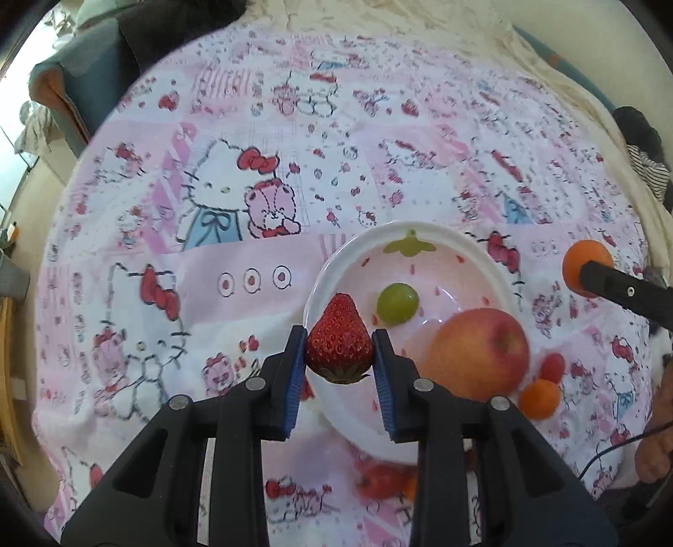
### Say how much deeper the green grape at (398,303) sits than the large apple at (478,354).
Approximately 49 millimeters

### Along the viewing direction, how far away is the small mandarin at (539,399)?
Approximately 161 millimeters

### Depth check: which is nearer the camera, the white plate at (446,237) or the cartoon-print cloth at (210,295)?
The cartoon-print cloth

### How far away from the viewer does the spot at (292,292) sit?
Approximately 190 millimeters

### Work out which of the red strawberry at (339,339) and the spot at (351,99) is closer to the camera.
The red strawberry at (339,339)

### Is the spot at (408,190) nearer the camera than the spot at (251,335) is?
Nope

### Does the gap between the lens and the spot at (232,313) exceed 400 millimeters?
Nope

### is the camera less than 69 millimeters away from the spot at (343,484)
Nope

